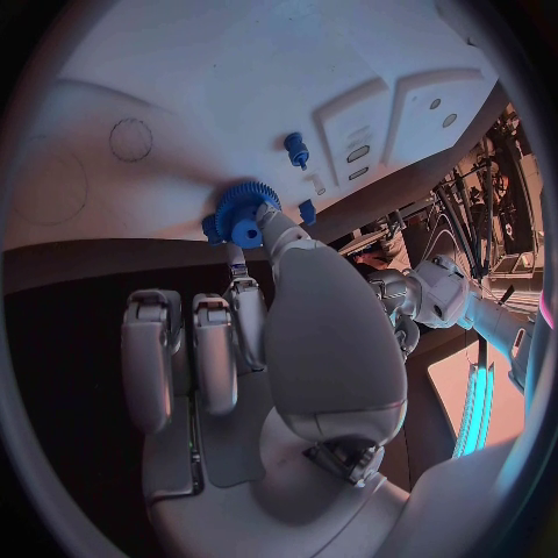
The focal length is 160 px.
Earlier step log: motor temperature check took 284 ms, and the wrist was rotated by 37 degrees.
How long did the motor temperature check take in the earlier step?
The motor temperature check took 284 ms.
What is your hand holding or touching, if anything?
A blue toothed gear
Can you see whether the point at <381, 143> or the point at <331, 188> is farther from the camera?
the point at <331, 188>
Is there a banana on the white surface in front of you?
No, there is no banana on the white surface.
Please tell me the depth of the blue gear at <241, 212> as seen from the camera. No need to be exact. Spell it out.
five inches
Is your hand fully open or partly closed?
Your hand is partly closed, with the thumb and a finger pinched together.
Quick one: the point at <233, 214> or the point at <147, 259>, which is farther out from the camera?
the point at <147, 259>
